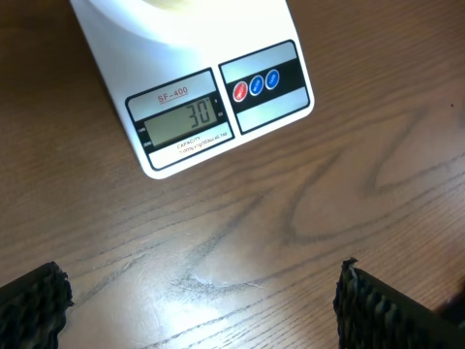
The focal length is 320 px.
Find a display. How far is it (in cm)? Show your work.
Pixel: (190, 117)
Opposite edges: (148, 134), (213, 109)
Apparent size = √((213 - 148)² + (134 - 109)²) = 70 px
Real size ≈ 5.1 cm
Distance from the camera = focal length × real size / apparent size = 320 × 5.1 / 70 = 23.3 cm
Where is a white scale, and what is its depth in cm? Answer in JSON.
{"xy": [203, 69], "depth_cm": 22.7}
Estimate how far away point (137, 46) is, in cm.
21.3
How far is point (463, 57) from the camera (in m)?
0.323
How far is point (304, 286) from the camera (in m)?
0.281
